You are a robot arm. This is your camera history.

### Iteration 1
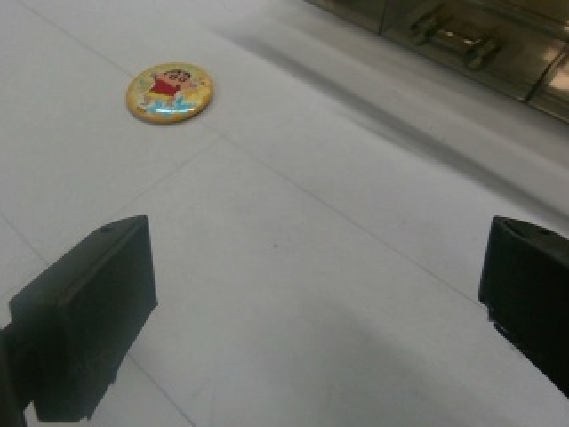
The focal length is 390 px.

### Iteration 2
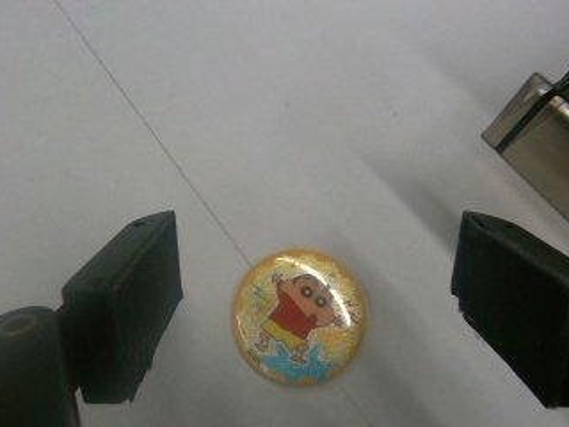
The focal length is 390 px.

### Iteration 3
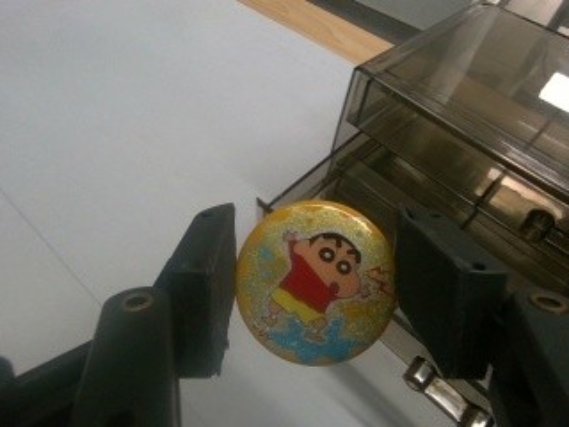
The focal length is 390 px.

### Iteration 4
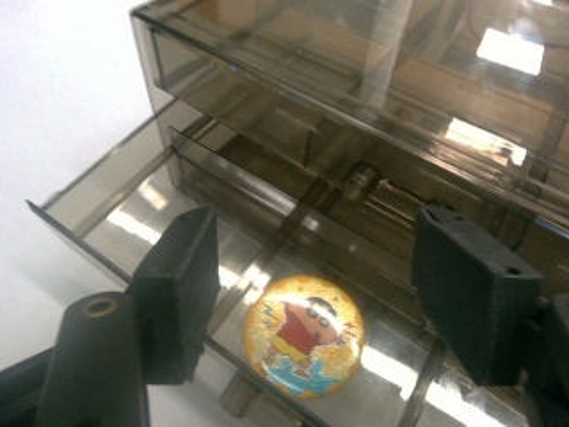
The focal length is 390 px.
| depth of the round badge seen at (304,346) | 133 millimetres |
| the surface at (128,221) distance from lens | 209 millimetres |
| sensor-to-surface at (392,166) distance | 118 millimetres |
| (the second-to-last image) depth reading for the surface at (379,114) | 192 millimetres |
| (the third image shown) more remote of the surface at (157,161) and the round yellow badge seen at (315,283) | The surface at (157,161) |
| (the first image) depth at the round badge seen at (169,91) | 193 millimetres |
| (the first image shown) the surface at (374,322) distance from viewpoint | 137 millimetres |
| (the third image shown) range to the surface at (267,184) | 269 millimetres |
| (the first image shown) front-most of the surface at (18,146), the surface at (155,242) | The surface at (155,242) |
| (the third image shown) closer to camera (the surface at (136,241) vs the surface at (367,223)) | The surface at (367,223) |
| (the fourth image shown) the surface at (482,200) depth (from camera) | 108 millimetres |
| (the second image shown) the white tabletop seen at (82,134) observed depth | 158 millimetres |
